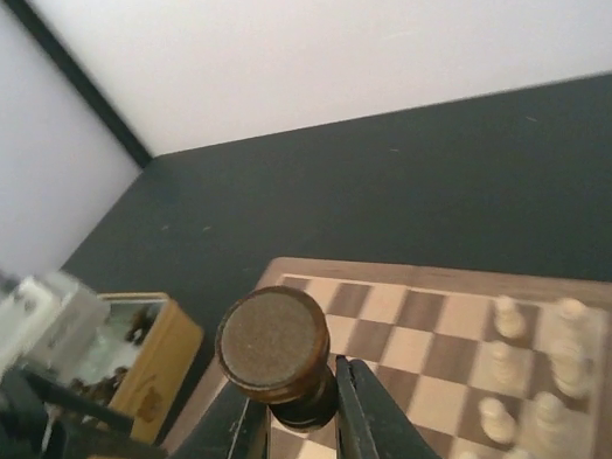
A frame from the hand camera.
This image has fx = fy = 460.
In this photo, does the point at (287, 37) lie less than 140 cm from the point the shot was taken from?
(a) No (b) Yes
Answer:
(b)
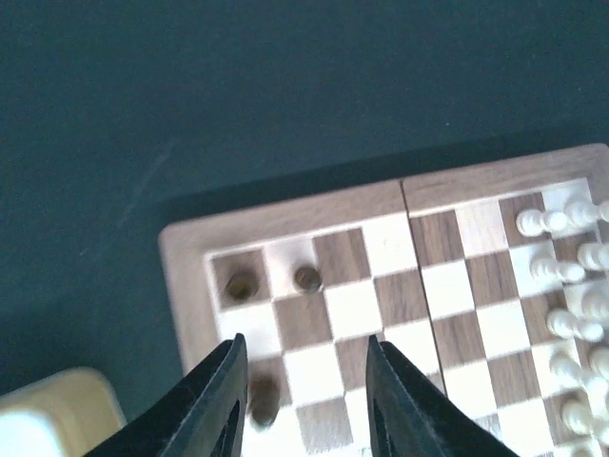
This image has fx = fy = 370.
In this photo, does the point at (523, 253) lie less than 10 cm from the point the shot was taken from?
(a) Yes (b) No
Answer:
(b)
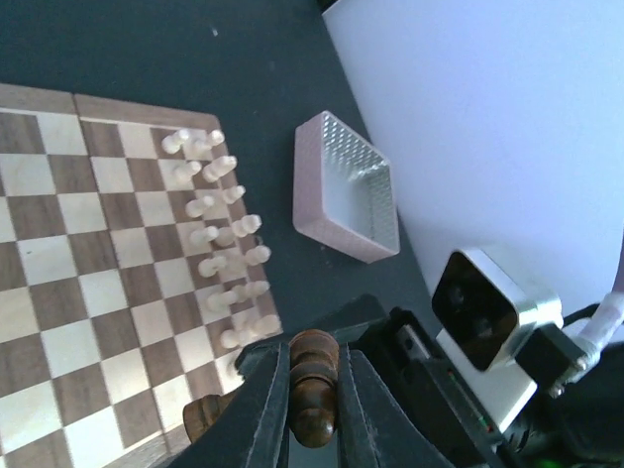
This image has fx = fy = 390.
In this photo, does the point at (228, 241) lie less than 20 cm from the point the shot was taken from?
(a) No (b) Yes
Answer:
(a)
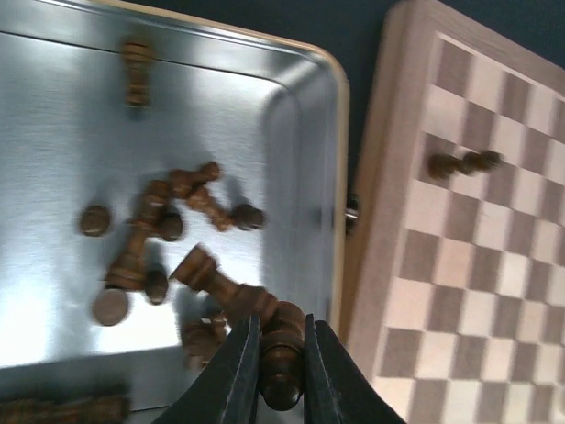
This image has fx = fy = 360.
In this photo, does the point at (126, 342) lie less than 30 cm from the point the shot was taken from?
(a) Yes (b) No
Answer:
(a)
